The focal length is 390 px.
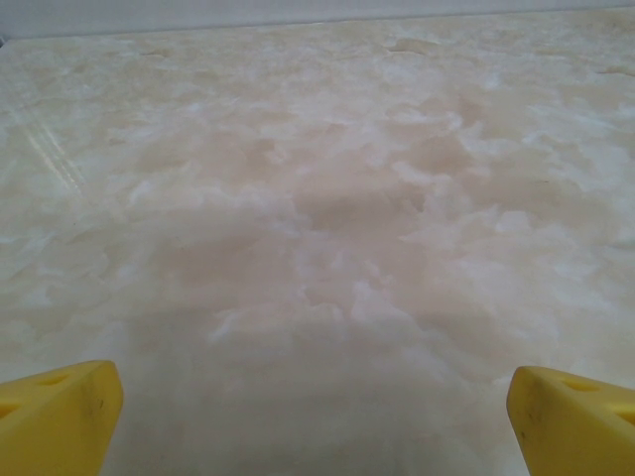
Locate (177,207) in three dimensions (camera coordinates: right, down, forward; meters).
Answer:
(-0.074, -0.019, 0.216)

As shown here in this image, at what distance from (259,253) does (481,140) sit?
0.520 ft

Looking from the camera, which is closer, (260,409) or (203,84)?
(260,409)

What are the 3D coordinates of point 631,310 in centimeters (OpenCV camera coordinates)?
(13.9, 3.0, 16.7)

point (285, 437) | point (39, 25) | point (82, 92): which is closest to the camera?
point (285, 437)

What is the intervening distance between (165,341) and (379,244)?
4.28 inches

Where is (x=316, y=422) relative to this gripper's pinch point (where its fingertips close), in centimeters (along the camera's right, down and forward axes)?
(0.1, 3.3, 4.9)

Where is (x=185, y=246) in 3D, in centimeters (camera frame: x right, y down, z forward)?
(-6.4, 0.3, 19.8)

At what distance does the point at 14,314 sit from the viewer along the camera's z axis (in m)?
0.176

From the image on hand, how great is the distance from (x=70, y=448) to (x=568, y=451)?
9.7 cm

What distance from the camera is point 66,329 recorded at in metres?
0.170

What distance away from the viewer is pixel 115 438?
142 millimetres

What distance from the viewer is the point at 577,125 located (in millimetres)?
252

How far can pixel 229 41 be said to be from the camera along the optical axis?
34.7 cm

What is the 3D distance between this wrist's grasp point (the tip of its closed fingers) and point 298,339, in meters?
0.071

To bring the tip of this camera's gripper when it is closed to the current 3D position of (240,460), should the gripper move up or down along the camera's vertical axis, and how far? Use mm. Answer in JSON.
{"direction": "down", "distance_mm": 43}

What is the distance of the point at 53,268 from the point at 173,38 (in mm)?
259

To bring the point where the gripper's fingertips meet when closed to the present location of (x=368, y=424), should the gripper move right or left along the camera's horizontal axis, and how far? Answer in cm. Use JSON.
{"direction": "right", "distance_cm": 2.0}

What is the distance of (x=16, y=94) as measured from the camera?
0.301 m

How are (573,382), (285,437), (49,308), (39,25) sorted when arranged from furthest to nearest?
(39,25) > (49,308) > (285,437) > (573,382)

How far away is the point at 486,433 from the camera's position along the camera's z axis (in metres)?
0.139

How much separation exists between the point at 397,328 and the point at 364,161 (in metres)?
0.111

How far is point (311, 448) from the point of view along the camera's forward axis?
0.138 m

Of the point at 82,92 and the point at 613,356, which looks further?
the point at 82,92

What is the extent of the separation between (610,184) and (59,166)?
328mm

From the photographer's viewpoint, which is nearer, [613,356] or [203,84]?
[613,356]

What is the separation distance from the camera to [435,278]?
0.181 meters
